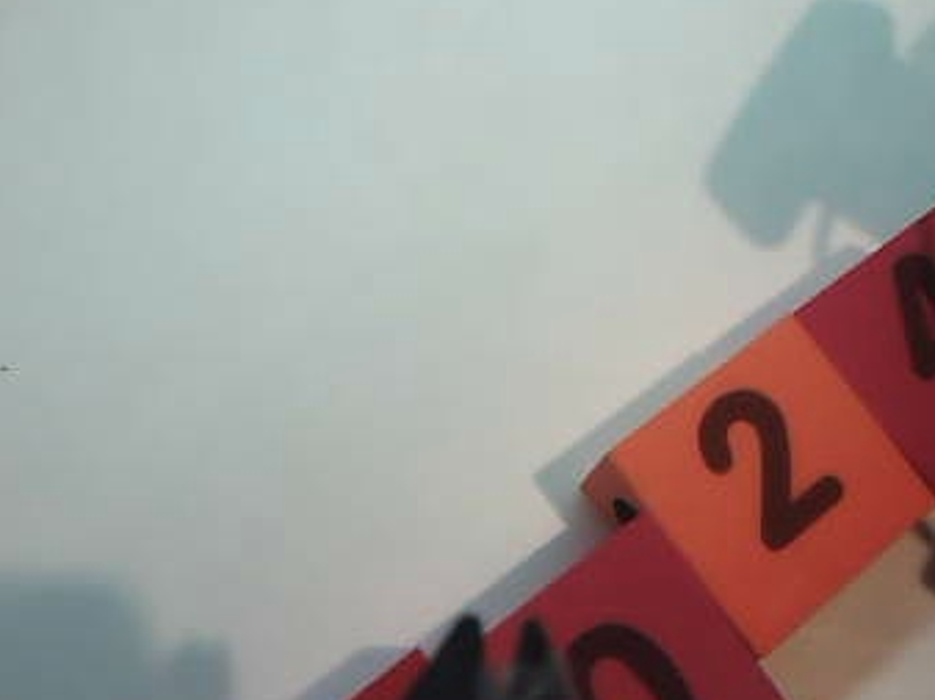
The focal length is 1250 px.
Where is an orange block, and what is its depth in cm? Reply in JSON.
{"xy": [770, 474], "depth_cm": 25.9}
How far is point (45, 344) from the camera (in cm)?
29.8
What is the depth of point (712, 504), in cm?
25.5
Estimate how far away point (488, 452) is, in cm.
30.2
